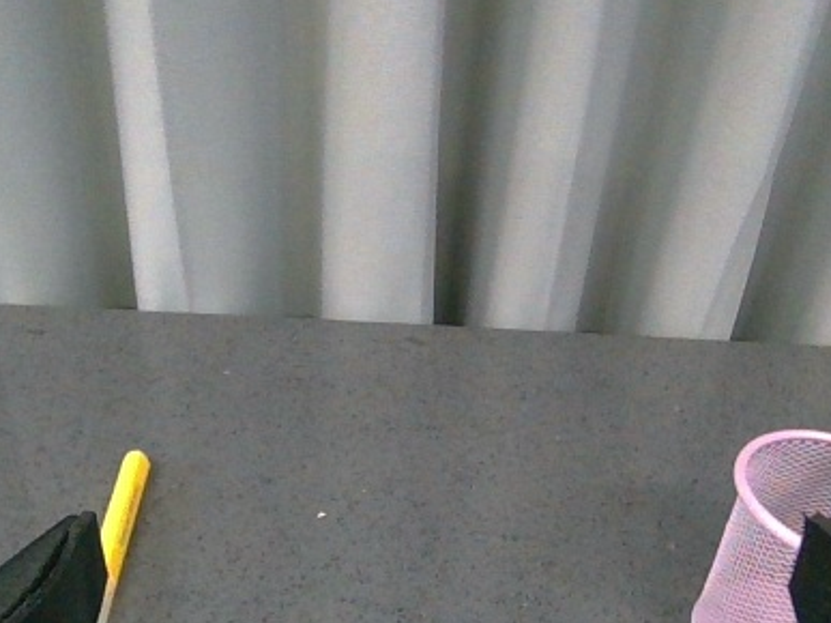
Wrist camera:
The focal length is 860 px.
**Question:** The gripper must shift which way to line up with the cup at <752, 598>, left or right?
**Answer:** Right

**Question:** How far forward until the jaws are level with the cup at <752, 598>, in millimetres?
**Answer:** 188 mm

